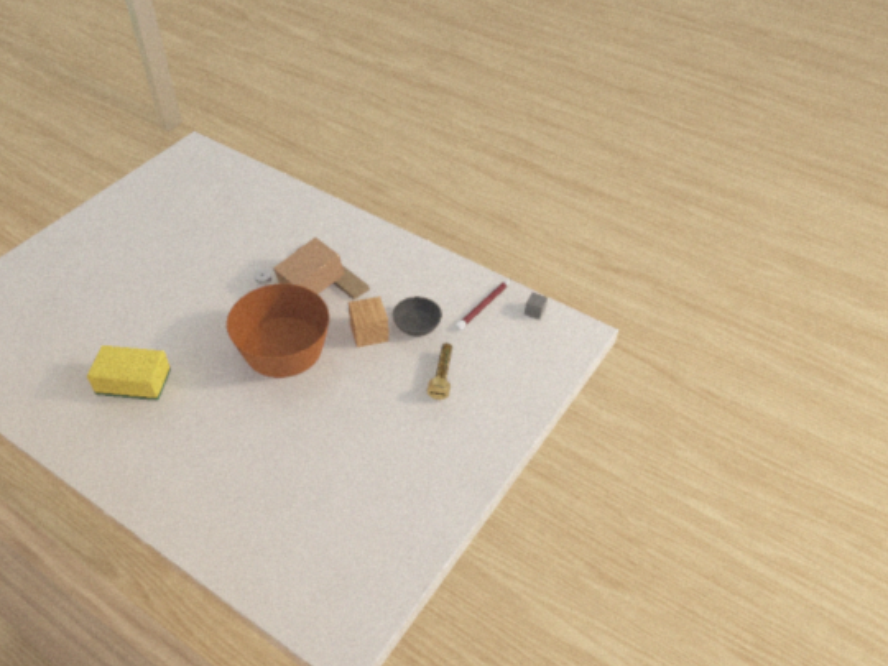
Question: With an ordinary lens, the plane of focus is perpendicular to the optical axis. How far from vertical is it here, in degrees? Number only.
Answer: 47

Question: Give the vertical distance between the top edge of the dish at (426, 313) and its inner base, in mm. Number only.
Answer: 17

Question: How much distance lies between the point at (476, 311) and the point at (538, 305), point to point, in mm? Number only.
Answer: 88

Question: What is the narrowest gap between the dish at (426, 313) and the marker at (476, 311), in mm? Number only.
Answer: 22

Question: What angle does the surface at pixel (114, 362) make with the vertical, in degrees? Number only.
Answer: 90

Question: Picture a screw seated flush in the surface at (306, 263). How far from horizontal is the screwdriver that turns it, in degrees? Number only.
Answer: 82

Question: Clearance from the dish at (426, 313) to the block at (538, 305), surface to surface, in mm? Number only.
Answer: 120

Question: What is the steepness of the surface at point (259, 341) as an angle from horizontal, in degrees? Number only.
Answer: 0

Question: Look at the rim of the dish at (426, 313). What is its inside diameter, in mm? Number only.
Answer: 64

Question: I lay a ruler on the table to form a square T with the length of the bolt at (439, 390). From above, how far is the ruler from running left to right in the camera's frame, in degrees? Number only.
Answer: 6

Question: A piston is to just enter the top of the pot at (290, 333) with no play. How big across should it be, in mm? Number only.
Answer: 133

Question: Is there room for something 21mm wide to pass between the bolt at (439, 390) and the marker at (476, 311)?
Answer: Yes

